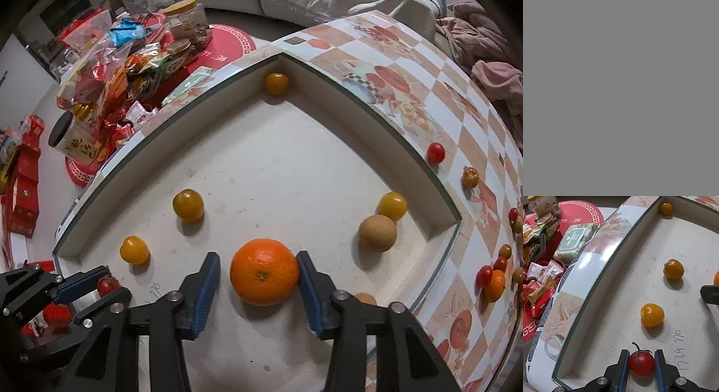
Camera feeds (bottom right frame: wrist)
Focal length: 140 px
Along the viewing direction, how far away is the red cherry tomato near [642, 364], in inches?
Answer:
4.0 inches
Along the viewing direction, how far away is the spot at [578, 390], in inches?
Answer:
2.7 inches
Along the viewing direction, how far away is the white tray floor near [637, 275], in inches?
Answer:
6.2 inches
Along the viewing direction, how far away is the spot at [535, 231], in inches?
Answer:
15.8 inches
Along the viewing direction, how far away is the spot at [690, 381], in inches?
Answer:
2.5 inches
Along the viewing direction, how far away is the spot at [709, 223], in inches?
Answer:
7.5 inches
